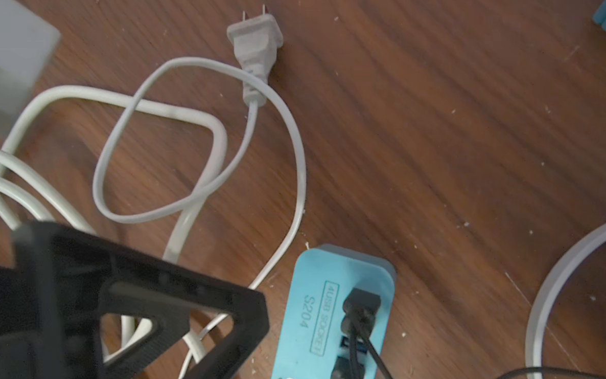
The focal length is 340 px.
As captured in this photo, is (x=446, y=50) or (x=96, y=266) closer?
(x=96, y=266)

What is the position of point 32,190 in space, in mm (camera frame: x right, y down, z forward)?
(-202, 1, 252)

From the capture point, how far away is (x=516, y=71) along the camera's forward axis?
17.9cm

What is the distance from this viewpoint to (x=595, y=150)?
16.7cm

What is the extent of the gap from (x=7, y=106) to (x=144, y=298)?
0.245 ft

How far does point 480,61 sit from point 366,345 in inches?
5.63

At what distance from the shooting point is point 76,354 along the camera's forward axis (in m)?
0.075

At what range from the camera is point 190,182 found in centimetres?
21.6

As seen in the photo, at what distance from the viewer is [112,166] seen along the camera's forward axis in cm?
23.5

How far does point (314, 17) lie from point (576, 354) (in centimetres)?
21.0

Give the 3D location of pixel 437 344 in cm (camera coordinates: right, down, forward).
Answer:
(7.0, 7.5, 17.3)

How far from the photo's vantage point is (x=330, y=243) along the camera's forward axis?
7.54 inches

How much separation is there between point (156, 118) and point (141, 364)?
150mm

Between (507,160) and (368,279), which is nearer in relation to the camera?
(368,279)

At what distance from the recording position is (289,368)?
6.25 inches

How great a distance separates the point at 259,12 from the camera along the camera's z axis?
8.49 inches

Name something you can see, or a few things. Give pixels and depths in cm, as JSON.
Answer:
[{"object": "loose white two-prong plug", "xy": [254, 39], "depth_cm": 19.5}]

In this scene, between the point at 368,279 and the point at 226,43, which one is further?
the point at 226,43
